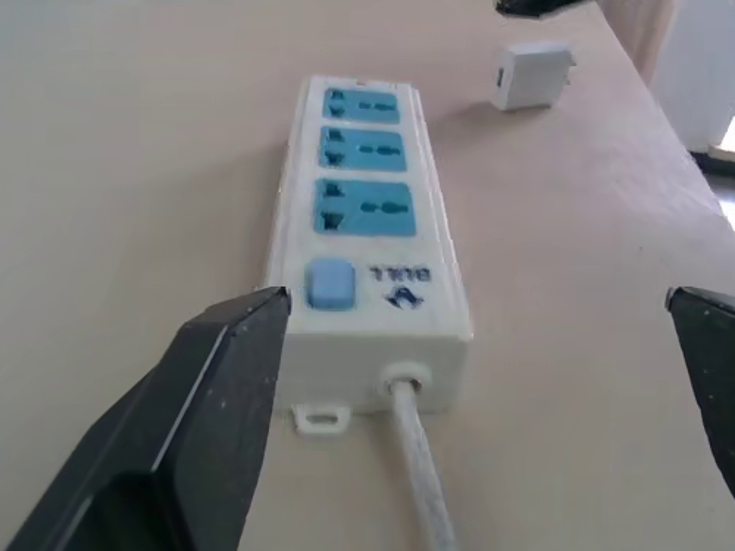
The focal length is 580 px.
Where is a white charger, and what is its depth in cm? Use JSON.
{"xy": [535, 72], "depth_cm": 33.1}
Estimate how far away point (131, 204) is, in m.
0.23
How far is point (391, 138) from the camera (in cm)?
22.9
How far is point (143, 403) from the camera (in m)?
0.07
